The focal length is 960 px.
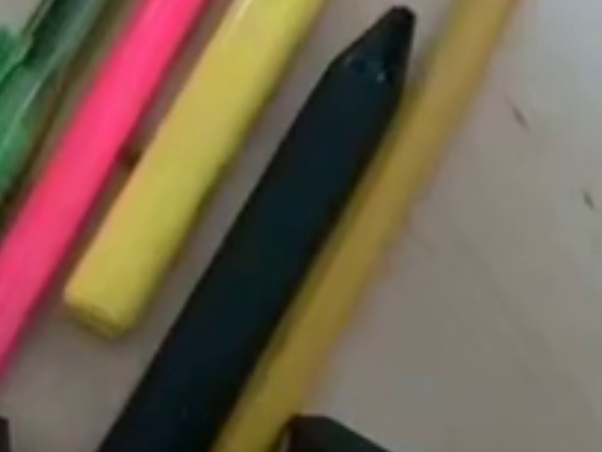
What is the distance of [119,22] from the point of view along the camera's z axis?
0.111 metres

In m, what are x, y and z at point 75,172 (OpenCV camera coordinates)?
(-0.024, -0.006, 0.100)

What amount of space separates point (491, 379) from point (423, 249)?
15 millimetres

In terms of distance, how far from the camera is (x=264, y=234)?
0.334ft

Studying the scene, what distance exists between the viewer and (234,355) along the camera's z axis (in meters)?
0.098

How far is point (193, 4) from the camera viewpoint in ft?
0.358

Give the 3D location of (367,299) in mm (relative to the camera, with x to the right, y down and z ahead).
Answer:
(6, 8, 105)

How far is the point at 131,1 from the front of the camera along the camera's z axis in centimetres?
11.2

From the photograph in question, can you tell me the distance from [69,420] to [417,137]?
4.8 cm

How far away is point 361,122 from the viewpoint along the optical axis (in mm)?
107

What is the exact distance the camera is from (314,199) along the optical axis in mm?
104

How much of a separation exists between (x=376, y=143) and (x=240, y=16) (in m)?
0.020

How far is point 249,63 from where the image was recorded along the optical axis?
10.6cm

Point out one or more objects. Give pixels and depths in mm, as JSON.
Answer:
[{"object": "yellow pencil", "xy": [417, 146], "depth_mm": 108}, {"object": "yellow marker", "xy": [258, 72], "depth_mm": 107}, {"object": "pink pen", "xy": [110, 134], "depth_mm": 102}, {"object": "black marker", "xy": [258, 279], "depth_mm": 100}]
